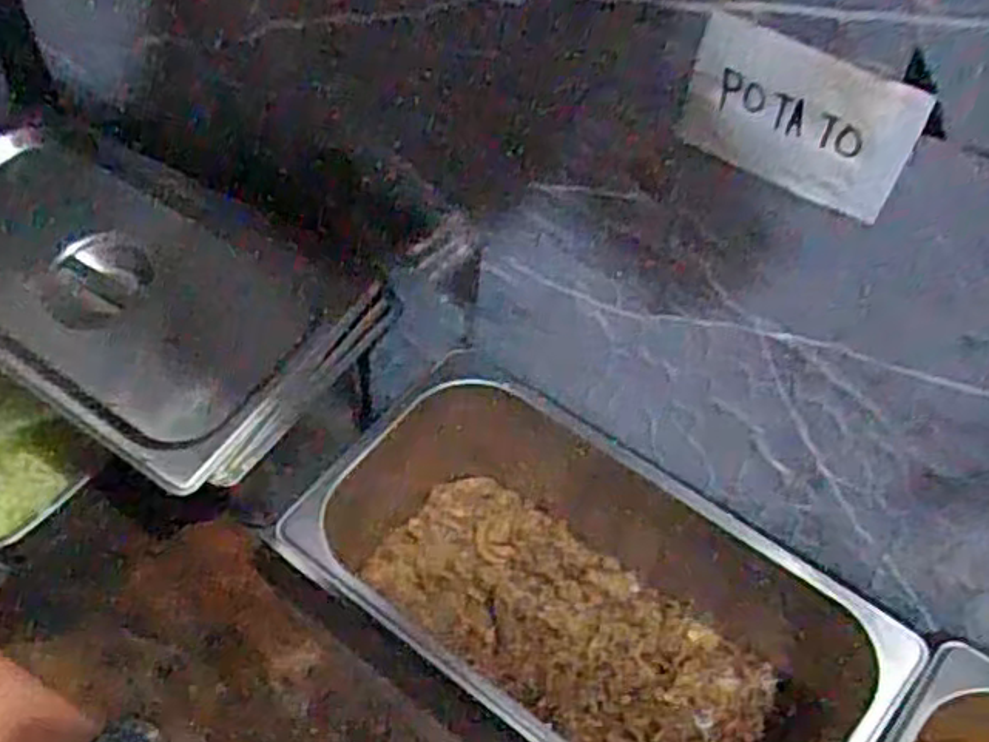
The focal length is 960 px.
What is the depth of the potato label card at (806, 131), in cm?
36.2
